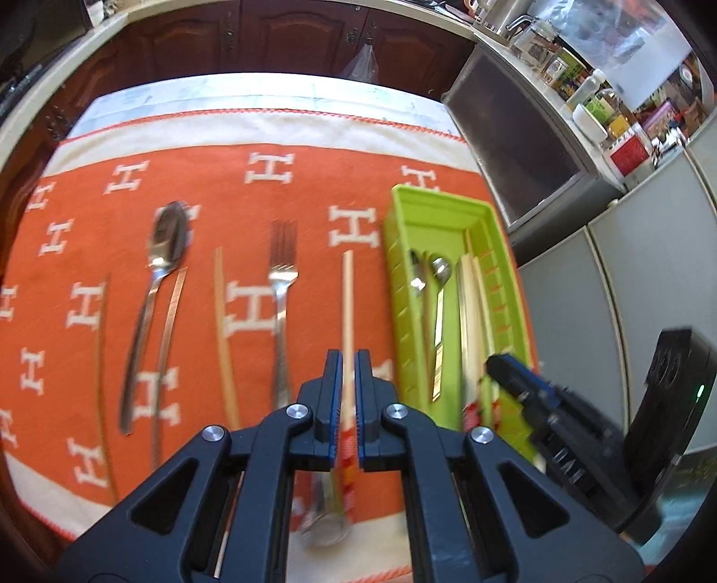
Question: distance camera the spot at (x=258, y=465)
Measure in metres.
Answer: 0.054 metres

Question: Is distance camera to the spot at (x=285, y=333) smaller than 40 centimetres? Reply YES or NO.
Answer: YES

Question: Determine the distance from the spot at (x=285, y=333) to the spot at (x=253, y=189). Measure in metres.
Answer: 0.145 metres

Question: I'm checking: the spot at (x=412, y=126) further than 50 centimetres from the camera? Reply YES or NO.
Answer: NO

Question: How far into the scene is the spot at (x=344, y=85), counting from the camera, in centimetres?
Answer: 36.9 centimetres

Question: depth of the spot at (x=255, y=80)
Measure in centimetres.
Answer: 32.8 centimetres

